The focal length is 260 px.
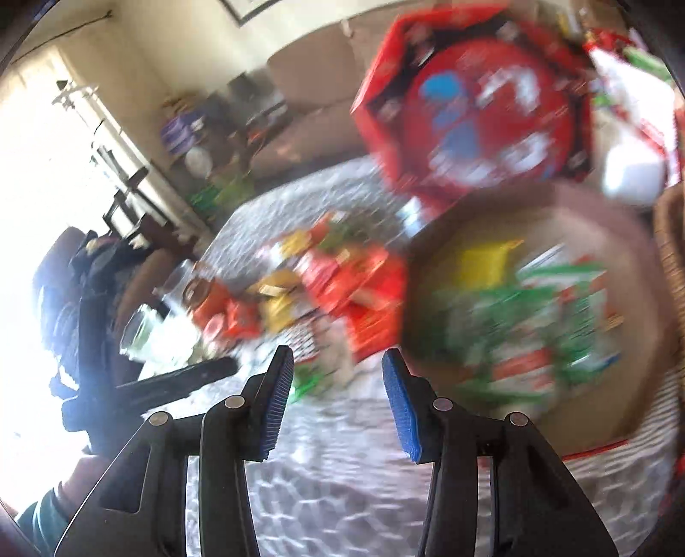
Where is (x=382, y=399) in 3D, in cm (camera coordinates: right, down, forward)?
(4.2, 10.5, 22.4)

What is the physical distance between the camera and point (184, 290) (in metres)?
0.40

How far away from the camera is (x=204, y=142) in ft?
4.94

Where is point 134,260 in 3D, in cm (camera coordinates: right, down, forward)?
(-92.6, -10.9, 94.7)

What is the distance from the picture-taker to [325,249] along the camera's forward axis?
1.129 ft

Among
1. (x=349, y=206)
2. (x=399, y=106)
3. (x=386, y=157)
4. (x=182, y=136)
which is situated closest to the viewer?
(x=399, y=106)

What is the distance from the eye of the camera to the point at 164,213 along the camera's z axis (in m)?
1.49

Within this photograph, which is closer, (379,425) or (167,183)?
(379,425)

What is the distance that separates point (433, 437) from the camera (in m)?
0.07

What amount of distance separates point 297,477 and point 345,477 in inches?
1.99

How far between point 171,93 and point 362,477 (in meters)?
2.49

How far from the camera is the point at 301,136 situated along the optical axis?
103.8cm

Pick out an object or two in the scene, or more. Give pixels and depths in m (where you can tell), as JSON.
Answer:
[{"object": "wicker basket", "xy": [672, 257]}, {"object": "box", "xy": [433, 240], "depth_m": 0.250}]

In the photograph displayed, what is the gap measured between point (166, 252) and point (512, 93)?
1.22m

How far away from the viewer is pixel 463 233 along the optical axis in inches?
10.37

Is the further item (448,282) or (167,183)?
(167,183)

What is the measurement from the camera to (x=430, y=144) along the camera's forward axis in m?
0.23

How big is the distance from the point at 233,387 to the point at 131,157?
154.8cm
